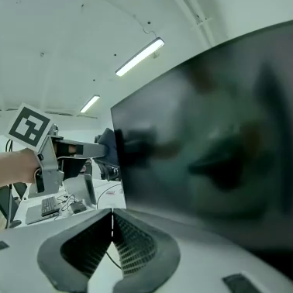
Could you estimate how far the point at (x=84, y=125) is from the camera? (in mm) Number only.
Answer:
4765
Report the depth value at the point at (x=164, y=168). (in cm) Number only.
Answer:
19.6
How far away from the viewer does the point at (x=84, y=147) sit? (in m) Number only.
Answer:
0.195
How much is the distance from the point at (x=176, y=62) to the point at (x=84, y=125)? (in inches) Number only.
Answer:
169.5
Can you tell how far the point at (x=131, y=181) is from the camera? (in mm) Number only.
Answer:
239
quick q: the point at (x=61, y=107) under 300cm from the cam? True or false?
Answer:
false
